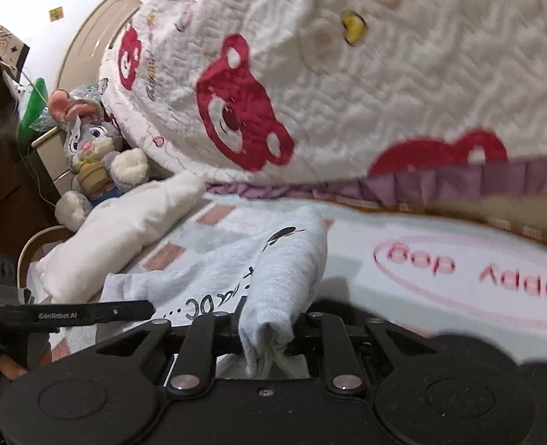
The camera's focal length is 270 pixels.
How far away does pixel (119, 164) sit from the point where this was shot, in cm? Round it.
It's roughly 69 centimetres from the lens.
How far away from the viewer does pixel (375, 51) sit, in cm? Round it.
Around 25 centimetres.
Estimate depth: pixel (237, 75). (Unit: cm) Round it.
It's 41 centimetres away.
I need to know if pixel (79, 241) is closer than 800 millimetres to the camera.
Yes
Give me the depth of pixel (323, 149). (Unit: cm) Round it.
Estimated at 39 centimetres.
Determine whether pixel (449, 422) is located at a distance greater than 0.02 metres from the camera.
Yes
